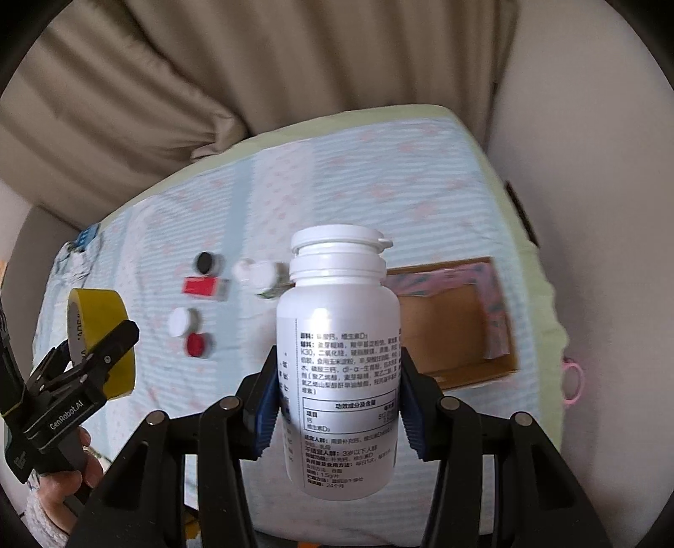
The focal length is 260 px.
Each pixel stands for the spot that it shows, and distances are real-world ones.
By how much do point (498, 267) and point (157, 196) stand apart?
1021 mm

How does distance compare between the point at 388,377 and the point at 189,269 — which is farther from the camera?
the point at 189,269

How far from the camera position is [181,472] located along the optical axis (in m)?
0.053

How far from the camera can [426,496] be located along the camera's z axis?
0.298 meters

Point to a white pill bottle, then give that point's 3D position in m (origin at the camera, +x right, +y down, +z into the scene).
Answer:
(337, 366), at (0.000, 0.027, 0.080)

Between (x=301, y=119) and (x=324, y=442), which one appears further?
(x=301, y=119)

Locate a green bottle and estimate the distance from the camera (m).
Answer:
(263, 276), 0.456 m

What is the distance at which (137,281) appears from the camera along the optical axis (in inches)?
23.80

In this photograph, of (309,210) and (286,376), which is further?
(309,210)

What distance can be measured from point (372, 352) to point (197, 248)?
62.7cm

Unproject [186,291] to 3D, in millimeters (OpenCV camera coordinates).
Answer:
(-336, 19, 510)

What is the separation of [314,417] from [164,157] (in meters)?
1.077

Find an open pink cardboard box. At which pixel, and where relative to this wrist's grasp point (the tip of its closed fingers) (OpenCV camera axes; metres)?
(455,333), offset (0.191, 0.045, 0.257)

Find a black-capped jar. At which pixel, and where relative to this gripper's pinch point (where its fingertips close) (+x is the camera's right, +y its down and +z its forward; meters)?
(206, 262), offset (-0.287, -0.083, 0.387)

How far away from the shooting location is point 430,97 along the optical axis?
65.1cm

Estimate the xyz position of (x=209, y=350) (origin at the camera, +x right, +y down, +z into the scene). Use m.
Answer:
(-0.265, 0.140, 0.481)

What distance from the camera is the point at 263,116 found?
685 millimetres

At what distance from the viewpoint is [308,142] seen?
24.11 inches

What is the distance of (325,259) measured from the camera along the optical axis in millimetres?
90

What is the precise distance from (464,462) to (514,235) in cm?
51.2

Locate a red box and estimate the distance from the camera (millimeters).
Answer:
(204, 287), 498 millimeters

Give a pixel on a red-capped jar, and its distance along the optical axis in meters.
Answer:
(197, 345), 0.459 meters

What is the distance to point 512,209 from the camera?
0.450 m
